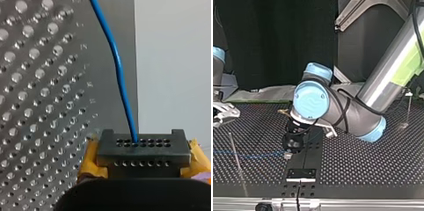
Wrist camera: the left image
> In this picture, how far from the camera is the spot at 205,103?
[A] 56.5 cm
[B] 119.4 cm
B
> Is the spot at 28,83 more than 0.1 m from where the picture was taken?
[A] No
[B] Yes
B
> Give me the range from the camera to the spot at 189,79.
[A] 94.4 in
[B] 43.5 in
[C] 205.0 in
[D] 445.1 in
B
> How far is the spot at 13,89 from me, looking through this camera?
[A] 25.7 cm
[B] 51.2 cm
A
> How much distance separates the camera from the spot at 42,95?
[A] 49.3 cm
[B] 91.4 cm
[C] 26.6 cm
C
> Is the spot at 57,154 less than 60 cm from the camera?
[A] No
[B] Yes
B
